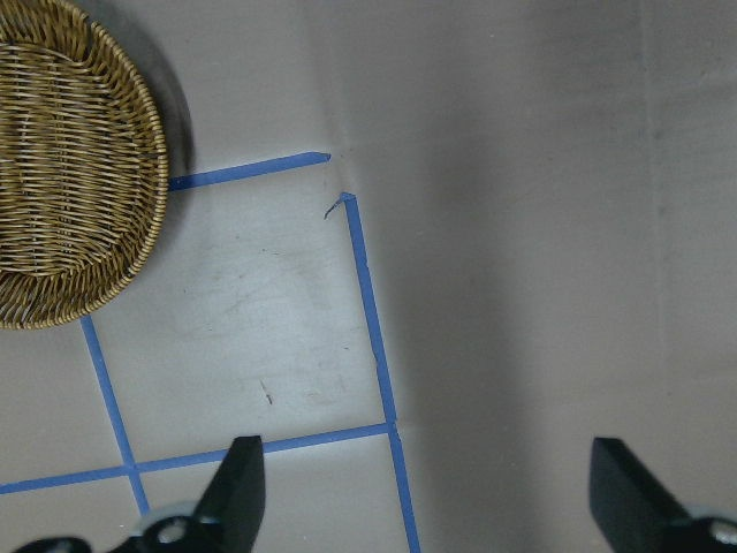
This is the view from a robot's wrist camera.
dist the spot at x=703, y=497 to the spot at x=432, y=370 (cm): 27.9
the spot at x=559, y=533 to the basket near x=70, y=174 depth separation (cm): 7.7
